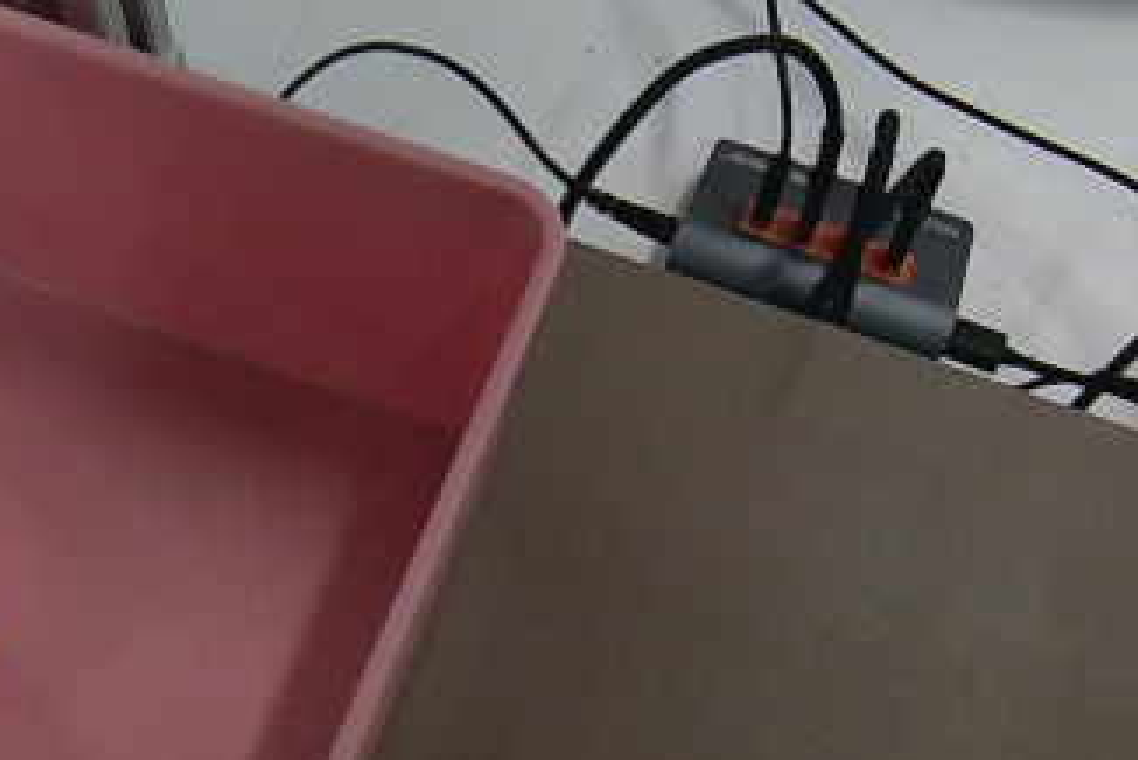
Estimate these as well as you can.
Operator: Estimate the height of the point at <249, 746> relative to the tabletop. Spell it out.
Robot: zero centimetres
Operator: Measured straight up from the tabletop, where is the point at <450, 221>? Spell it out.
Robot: nine centimetres
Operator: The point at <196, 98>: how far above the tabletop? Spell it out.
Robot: ten centimetres
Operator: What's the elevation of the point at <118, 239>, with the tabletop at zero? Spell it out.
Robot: four centimetres
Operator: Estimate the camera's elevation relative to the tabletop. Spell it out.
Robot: thirty-seven centimetres
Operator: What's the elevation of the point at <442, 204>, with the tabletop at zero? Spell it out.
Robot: nine centimetres
